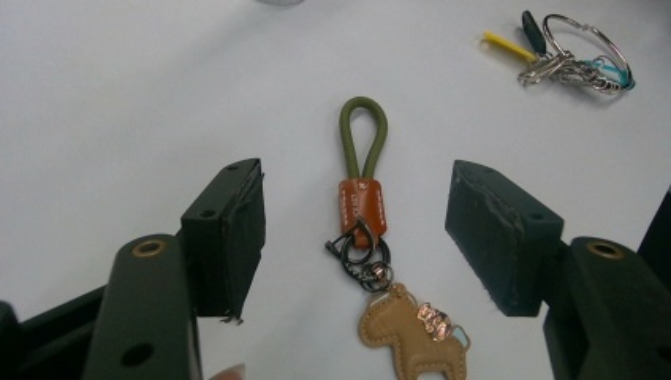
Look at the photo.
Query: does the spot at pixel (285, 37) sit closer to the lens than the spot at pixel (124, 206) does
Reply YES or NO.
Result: NO
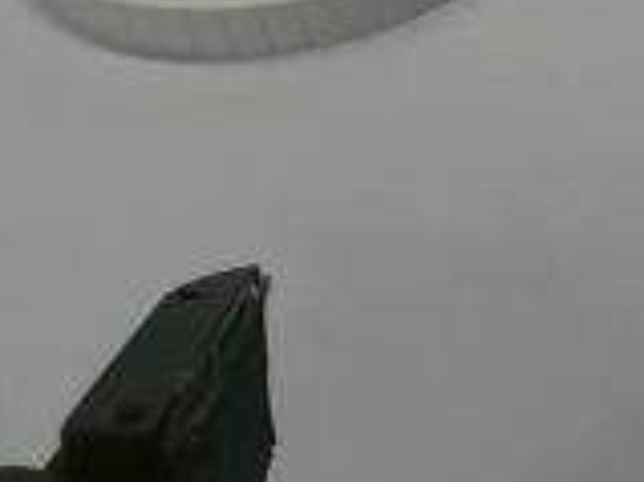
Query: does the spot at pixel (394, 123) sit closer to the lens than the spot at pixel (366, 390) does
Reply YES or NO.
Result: NO
